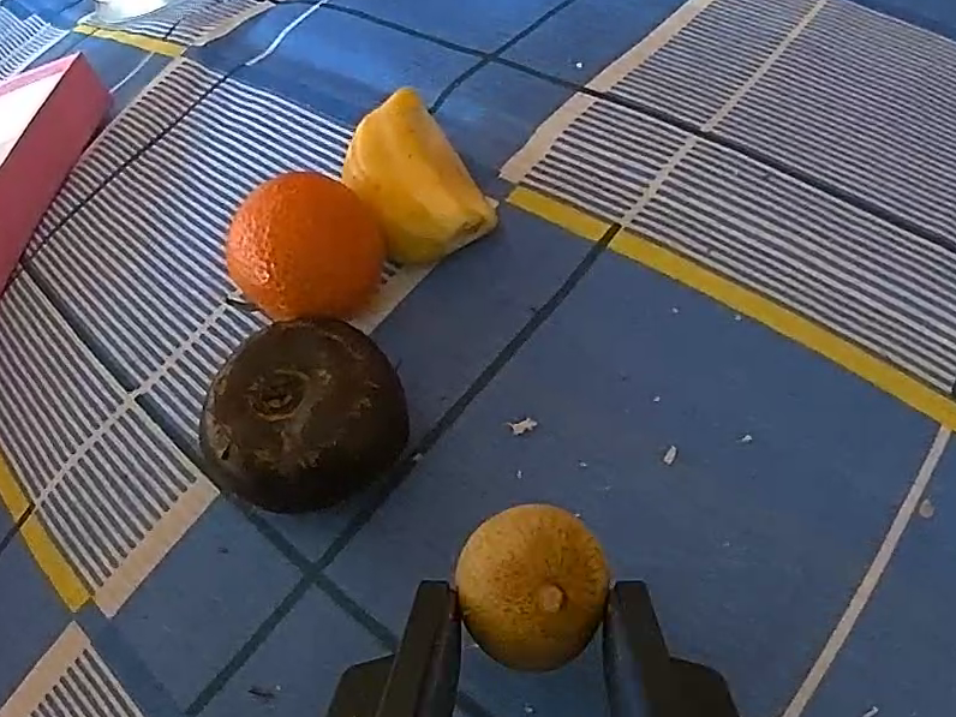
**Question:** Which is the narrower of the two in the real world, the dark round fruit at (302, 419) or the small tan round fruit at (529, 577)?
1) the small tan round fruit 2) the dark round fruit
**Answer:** 1)

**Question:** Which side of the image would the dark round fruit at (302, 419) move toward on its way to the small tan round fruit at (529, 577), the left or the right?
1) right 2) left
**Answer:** 1)

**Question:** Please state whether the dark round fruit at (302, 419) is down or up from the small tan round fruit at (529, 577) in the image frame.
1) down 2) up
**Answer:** 2)

